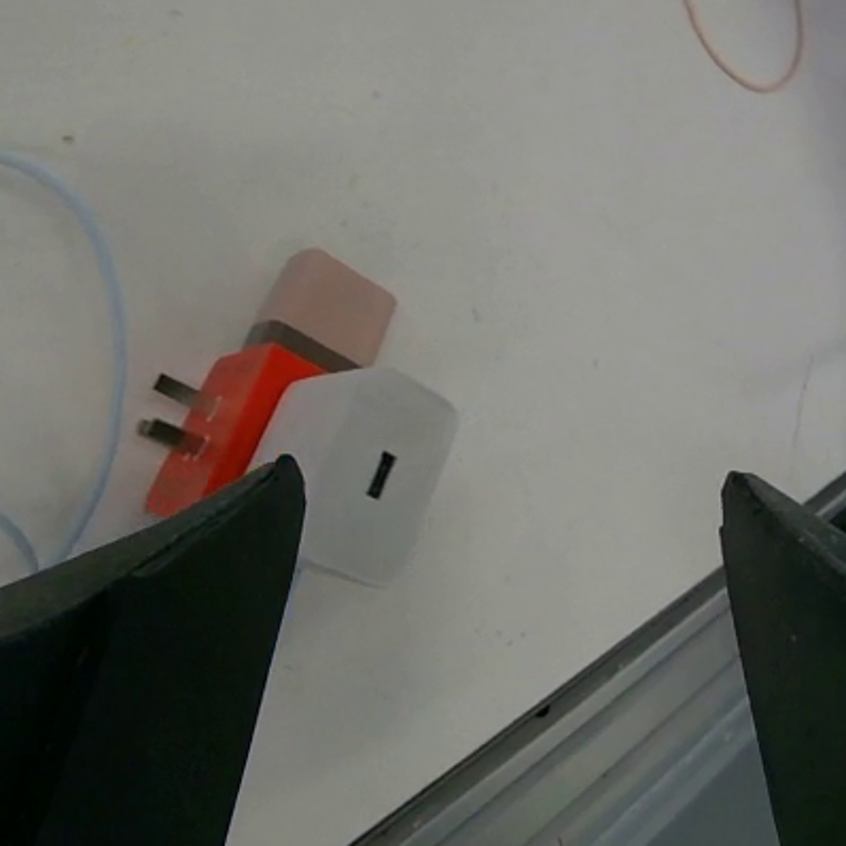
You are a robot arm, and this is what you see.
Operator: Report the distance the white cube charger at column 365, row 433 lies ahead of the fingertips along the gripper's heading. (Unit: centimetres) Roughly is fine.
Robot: 5 centimetres
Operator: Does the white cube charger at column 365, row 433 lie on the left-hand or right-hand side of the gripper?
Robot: left
